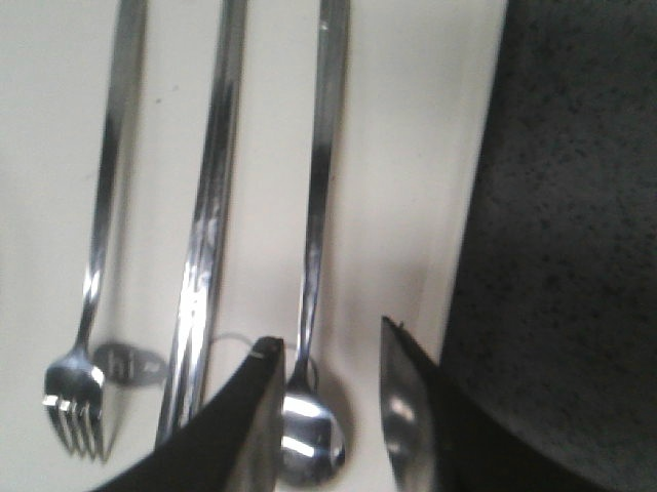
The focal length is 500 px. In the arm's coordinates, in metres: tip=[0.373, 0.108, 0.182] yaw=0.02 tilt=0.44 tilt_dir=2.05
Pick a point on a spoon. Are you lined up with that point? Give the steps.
Spoon: at (313, 436)
Where the gripper would land: (372, 329)
Error right in the picture ≈ -0.021 m
Error up in the picture ≈ -0.036 m
Picture right, in the arm's axes = (cos(yaw), sin(yaw)) = (cos(0.02), sin(0.02)) = (1.000, 0.020)
Picture up, in the arm's axes = (-sin(yaw), cos(yaw)) = (-0.020, 1.000)
Move = error right * picture right + error up * picture up = -0.021 * (1.000, 0.020) + (-0.036) * (-0.020, 1.000) = (-0.020, -0.036) m
Target = tip + move = (0.373, 0.108) + (-0.020, -0.036) = (0.353, 0.072) m
Length of the move = sqrt((-0.020)^2 + (-0.036)^2) = 0.041 m
Lined up (within 0.02 m)? 0.041 >= 0.02, so no
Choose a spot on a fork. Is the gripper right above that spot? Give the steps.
Fork: at (74, 381)
Where the gripper would land: (372, 329)
Error right in the picture ≈ -0.105 m
Error up in the picture ≈ -0.017 m
Picture right, in the arm's axes = (cos(yaw), sin(yaw)) = (cos(0.02), sin(0.02)) = (1.000, 0.020)
Picture up, in the arm's axes = (-sin(yaw), cos(yaw)) = (-0.020, 1.000)
Move = error right * picture right + error up * picture up = -0.105 * (1.000, 0.020) + (-0.017) * (-0.020, 1.000) = (-0.105, -0.019) m
Target = tip + move = (0.373, 0.108) + (-0.105, -0.019) = (0.268, 0.089) m
Length of the move = sqrt((-0.105)^2 + (-0.019)^2) = 0.107 m
Lined up (within 0.02 m)? 0.107 >= 0.02, so no
